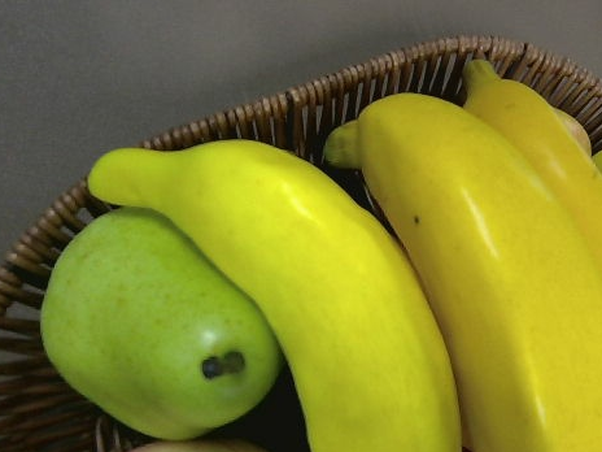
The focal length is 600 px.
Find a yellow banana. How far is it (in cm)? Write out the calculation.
Location: (550, 400)
Opposite edges: (448, 347), (601, 281)
Span in the image = sqrt((601 - 448)^2 + (347 - 281)^2) = 167 px
Real span: about 4.0 cm
Distance from the camera = focal length * real span / span in the image = 600 * 4.0 / 167 = 14.4 cm
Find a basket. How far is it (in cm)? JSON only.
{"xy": [20, 439], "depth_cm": 18.2}
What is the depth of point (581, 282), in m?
0.141
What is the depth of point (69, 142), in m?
0.219
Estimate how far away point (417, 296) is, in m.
0.141
